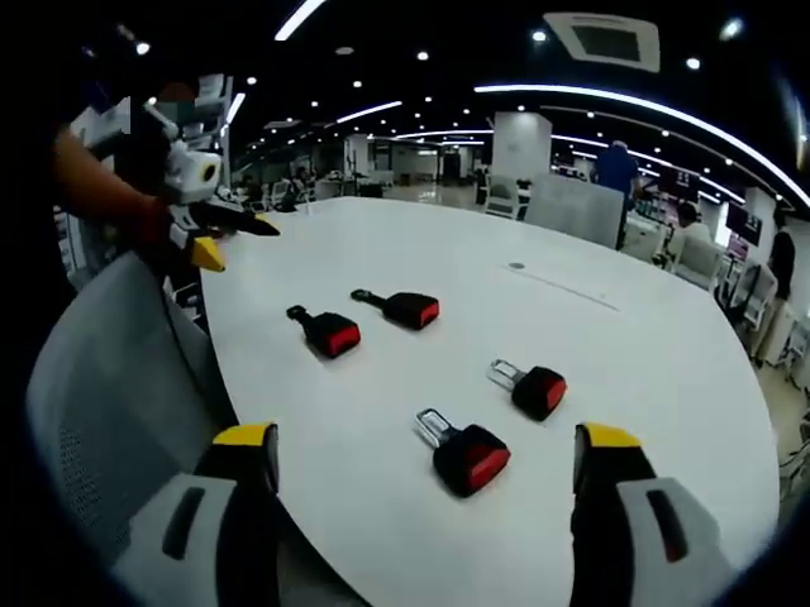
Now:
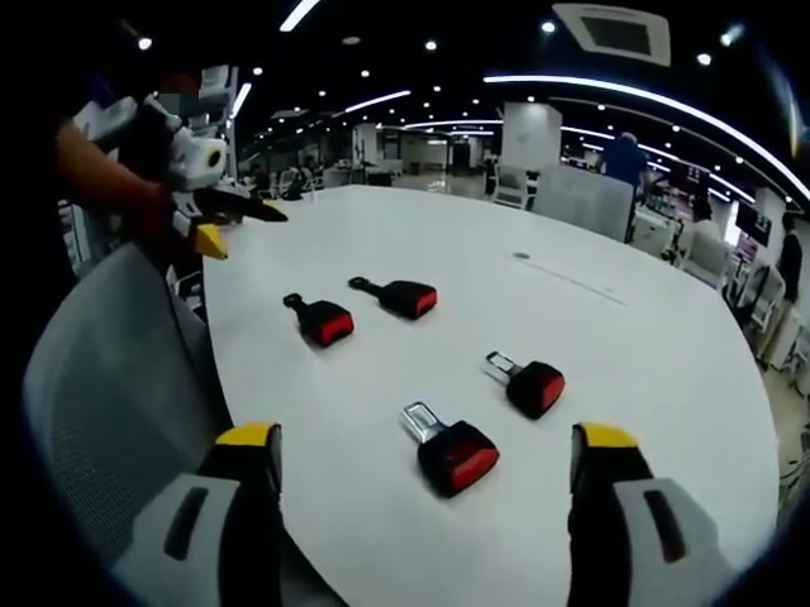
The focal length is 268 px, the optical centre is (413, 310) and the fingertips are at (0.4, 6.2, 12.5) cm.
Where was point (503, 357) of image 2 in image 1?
[507, 364]
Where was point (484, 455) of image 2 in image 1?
[497, 456]
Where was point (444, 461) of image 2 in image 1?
[461, 462]
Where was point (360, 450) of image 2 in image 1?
[375, 457]
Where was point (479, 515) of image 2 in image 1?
[490, 514]
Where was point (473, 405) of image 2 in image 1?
[480, 409]
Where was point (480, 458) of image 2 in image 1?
[493, 458]
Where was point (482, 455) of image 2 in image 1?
[496, 456]
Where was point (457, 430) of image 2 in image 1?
[469, 433]
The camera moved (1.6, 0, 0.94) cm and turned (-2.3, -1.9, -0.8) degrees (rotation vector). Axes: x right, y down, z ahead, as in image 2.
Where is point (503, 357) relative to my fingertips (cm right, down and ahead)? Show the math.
Same point in image 1: (507, 364)
Lens distortion: too large to triangulate
Estimated depth ~ 28.0 cm
Right of the camera ~ 9.8 cm
Down from the camera ~ 5.2 cm
Offset = (right, down, depth) - fingertips = (9.8, 5.2, 28.0) - (0.4, 6.2, 12.5) = (9.4, -1.0, 15.5) cm
Between the fingers? no
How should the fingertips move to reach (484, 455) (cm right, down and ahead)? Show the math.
Same point in image 1: (497, 456)
Lens distortion: too large to triangulate
Estimated depth ~ 16.7 cm
Right of the camera ~ 5.0 cm
Down from the camera ~ 10.5 cm
Offset = (right, down, depth) - fingertips = (5.0, 10.5, 16.7) - (0.4, 6.2, 12.5) = (4.6, 4.3, 4.2) cm
Between the fingers? no
